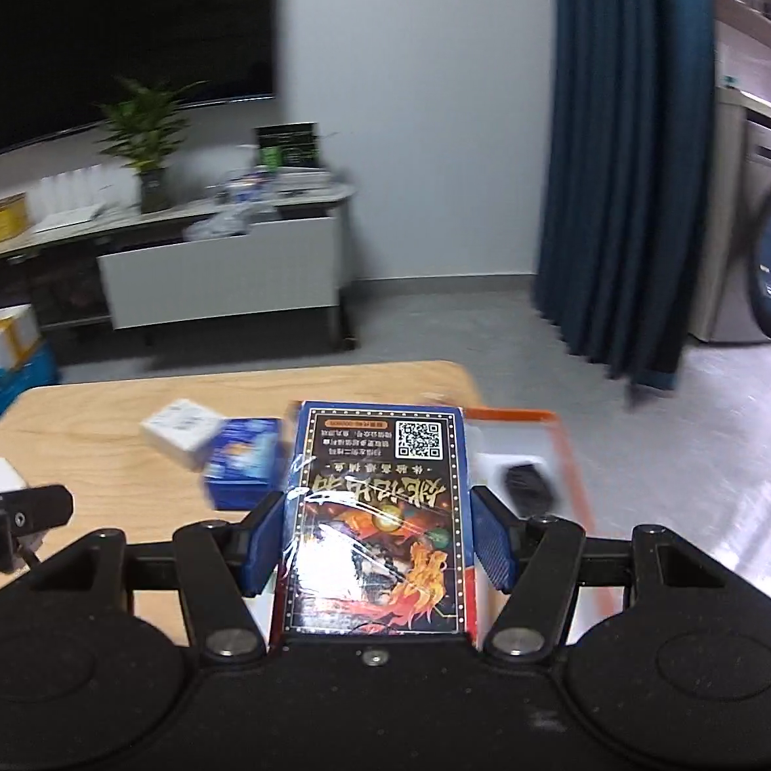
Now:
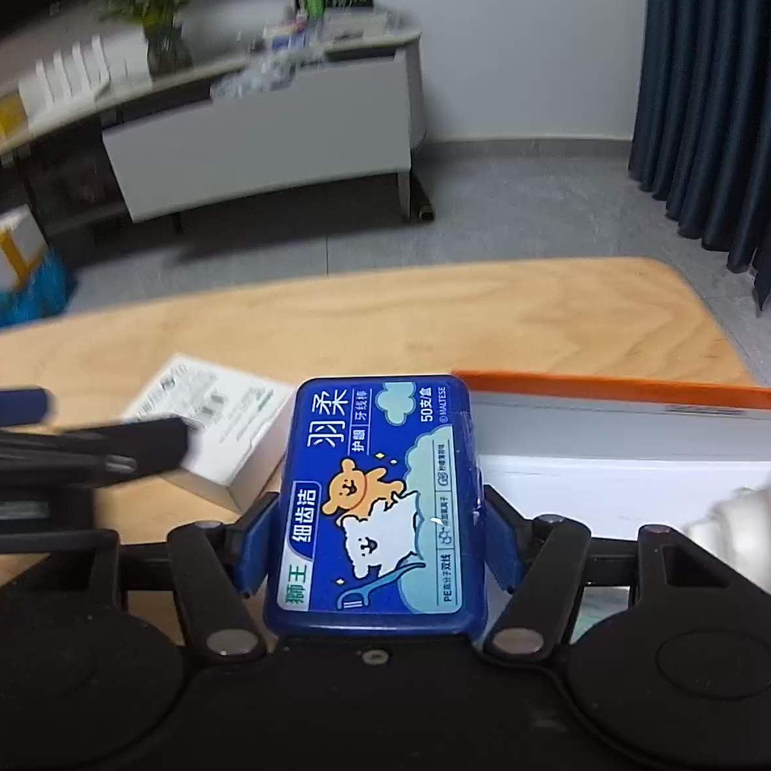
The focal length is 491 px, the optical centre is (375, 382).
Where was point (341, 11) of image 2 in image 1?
[292, 169]
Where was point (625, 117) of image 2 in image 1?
[525, 255]
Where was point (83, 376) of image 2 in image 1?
[113, 411]
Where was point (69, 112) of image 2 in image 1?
[69, 227]
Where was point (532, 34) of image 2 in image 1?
[450, 186]
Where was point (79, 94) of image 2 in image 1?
[78, 211]
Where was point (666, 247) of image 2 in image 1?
[554, 365]
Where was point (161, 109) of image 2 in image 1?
[146, 241]
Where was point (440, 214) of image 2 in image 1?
[363, 343]
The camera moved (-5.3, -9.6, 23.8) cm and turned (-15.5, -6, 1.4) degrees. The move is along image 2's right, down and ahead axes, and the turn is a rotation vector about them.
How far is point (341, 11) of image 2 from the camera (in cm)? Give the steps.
Same point in image 1: (292, 169)
Lens distortion: too large to triangulate
Estimated depth ~ 94.1 cm
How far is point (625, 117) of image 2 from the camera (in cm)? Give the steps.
Same point in image 1: (525, 255)
Lens distortion: too large to triangulate
Estimated depth ~ 125.0 cm
